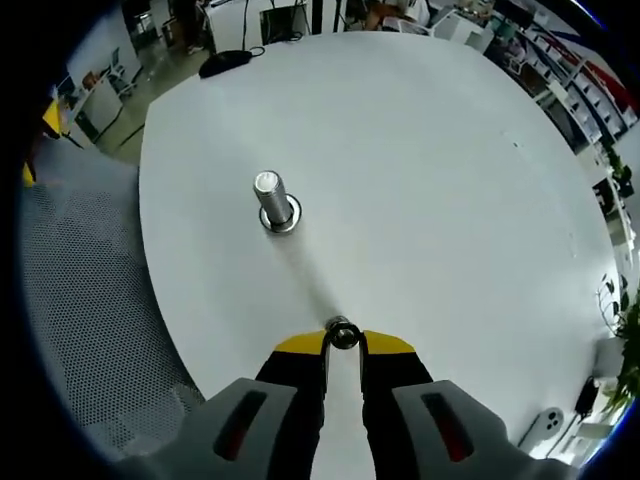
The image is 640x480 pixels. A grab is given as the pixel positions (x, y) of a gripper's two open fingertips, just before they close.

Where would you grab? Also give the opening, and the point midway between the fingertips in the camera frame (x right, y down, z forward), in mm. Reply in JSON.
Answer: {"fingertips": [[250, 215], [301, 193]], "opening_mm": 41, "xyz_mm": [-44, -27, 152]}

